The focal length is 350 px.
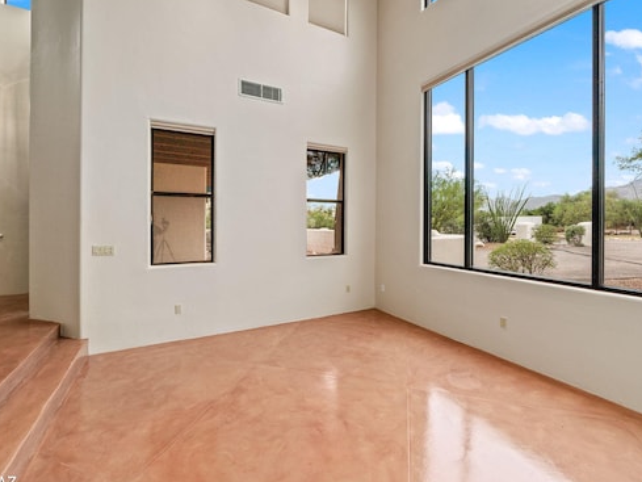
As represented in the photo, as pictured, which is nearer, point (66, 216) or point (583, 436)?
point (583, 436)

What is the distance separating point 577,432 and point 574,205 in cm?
184

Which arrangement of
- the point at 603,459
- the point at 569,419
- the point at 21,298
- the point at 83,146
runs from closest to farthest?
the point at 603,459
the point at 569,419
the point at 83,146
the point at 21,298

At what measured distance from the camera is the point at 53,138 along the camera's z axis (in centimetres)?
365

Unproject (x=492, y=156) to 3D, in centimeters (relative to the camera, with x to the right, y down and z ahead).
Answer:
(194, -96, 387)

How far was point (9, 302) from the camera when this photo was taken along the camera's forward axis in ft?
15.2

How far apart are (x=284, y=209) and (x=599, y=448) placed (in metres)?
3.86

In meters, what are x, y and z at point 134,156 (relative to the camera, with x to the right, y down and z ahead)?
(-2.09, -0.95, 3.85)

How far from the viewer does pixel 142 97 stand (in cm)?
386

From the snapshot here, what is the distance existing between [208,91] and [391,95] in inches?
107

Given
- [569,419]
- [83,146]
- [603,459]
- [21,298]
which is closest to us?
[603,459]

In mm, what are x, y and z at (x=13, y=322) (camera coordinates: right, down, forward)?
(-3240, 849, 3693)

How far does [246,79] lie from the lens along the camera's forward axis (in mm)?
4463

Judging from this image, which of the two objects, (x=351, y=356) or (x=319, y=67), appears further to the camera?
(x=319, y=67)

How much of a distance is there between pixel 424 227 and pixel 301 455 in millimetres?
3368

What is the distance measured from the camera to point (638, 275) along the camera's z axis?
2692 mm

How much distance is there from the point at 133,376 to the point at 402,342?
9.39 feet

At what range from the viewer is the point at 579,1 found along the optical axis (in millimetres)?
2841

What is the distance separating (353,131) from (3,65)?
527cm

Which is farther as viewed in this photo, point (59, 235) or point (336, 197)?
point (336, 197)

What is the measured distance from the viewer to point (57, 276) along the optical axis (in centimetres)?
372

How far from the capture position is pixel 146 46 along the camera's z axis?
386cm

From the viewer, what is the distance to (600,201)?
2876 millimetres
